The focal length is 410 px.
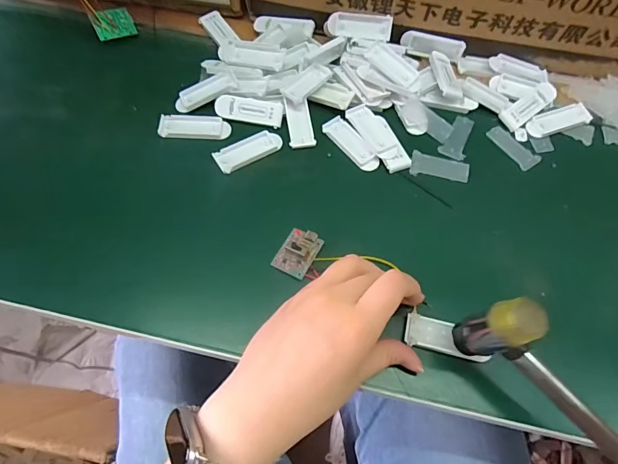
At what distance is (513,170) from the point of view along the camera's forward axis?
0.345 metres

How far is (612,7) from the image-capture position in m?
0.324

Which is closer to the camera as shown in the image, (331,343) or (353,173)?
(331,343)

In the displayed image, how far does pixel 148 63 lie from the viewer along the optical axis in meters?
0.373

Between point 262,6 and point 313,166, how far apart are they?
177 millimetres

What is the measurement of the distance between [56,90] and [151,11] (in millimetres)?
120

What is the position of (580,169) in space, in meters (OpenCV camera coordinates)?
(0.234, -0.054, 0.351)

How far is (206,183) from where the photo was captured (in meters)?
0.320

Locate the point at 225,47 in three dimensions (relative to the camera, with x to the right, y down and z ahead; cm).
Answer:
(-7.7, -17.0, 37.4)

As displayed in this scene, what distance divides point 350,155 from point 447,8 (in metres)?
0.154

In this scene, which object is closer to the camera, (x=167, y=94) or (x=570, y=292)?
(x=570, y=292)

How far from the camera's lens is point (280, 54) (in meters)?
0.361

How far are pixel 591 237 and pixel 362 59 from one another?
0.785ft

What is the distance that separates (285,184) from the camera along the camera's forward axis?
1.080ft

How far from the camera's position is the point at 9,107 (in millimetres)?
340

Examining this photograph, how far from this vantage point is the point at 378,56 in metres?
0.359

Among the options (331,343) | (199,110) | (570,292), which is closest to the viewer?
(331,343)

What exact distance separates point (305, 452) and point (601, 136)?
81.7 cm

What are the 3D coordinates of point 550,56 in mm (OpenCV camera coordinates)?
(225, -163, 378)

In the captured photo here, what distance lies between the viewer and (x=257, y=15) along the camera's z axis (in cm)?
39.6

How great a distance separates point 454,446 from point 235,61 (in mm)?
391

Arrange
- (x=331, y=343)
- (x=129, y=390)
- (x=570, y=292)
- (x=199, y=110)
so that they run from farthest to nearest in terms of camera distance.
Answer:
1. (x=129, y=390)
2. (x=199, y=110)
3. (x=570, y=292)
4. (x=331, y=343)

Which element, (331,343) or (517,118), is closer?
(331,343)
